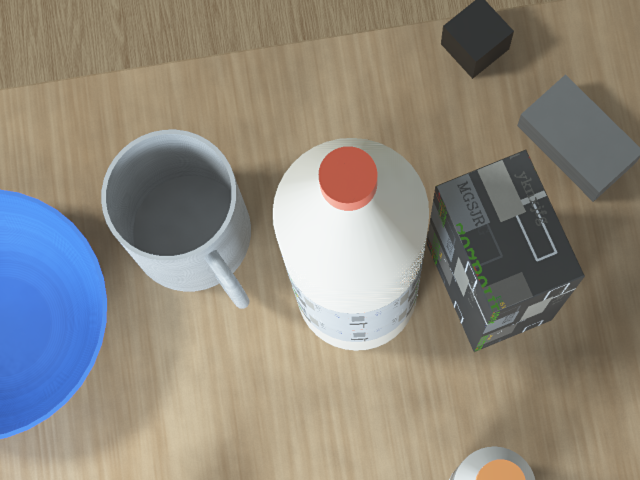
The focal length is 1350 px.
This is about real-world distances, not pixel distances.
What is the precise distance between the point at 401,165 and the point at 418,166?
0.841ft

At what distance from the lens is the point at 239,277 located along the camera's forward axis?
0.991 m

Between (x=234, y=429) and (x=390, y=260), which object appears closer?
(x=390, y=260)

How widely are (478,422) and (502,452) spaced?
0.110m

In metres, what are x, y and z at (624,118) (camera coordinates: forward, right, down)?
(1.006, 0.227, -0.091)

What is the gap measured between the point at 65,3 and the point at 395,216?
4.107 feet

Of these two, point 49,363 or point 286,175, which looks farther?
point 49,363

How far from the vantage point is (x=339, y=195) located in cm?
68.0

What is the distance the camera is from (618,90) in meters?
1.011

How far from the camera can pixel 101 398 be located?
0.975m

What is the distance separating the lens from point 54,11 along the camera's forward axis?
1.867 metres

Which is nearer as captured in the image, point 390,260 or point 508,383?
point 390,260

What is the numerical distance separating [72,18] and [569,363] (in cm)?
111.0

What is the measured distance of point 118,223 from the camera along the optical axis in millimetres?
934

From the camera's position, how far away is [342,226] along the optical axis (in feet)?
2.327

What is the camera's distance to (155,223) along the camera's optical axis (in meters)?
0.998

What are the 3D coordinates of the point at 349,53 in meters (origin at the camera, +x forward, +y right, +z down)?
(1.026, 0.022, -0.142)
